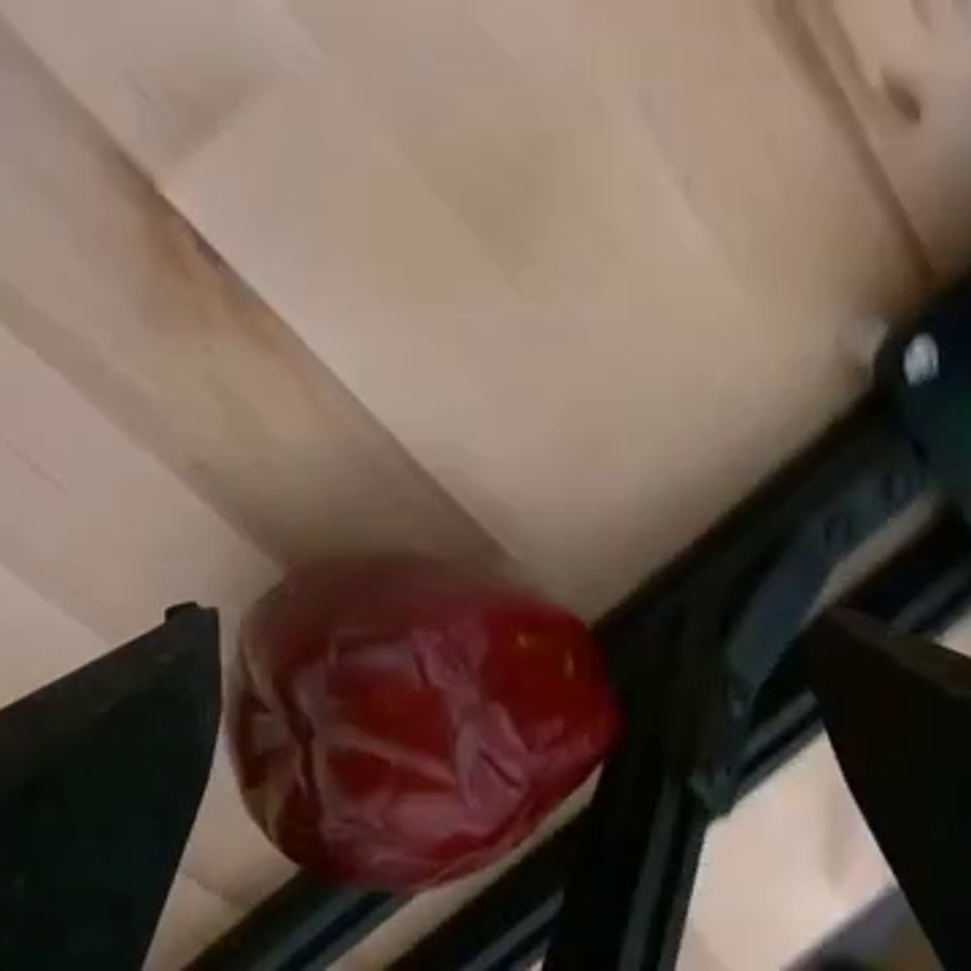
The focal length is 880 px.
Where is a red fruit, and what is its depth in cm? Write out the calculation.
Position in the image: (422, 713)
Edges: (392, 887), (449, 568)
Size in pixels = √((449 − 392)² + (887 − 568)²) = 324 px
Actual size ≈ 6.9 cm
Depth = focal length × actual size ÷ size in pixels = 880 × 6.9 ÷ 324 = 18.7 cm
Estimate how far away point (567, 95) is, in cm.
20.0
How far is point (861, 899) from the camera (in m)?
0.308
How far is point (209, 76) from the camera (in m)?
0.184
